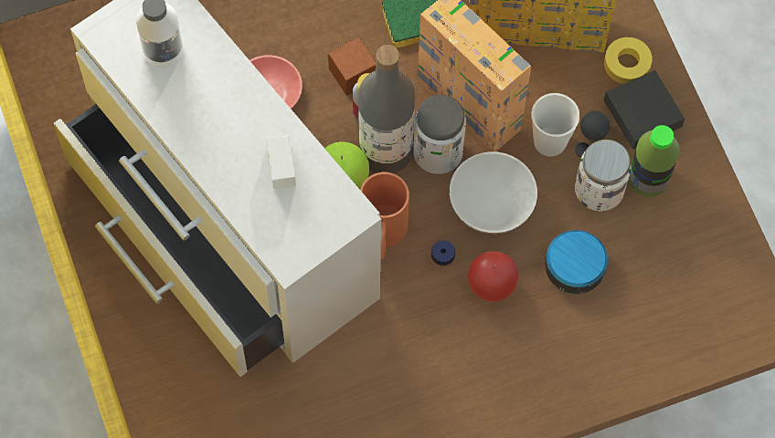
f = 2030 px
(1) So how far away from us is the bowl at (x=493, y=192) in this picture, in meters?
Solution: 2.9
(2) What's the distance from my viewpoint to the ball at (x=595, y=125), in meters?
Solution: 2.9
(3) depth of the bottle at (x=653, y=161)
Report lengths in meters.
Solution: 2.8
